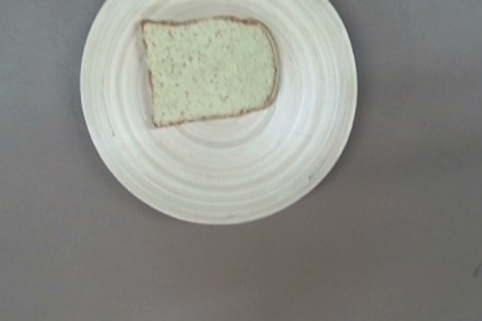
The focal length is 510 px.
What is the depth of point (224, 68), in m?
0.555
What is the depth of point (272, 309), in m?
0.657
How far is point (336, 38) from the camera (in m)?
0.545
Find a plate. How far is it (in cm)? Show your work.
Position in the image: (231, 171)
Endpoints: (81, 84), (355, 84)
Span in the image = 355 − 81 = 274 px
Actual span ≈ 29.9 cm
Distance from the camera = focal length × actual span ÷ span in the image = 510 × 29.9 ÷ 274 = 55.7 cm
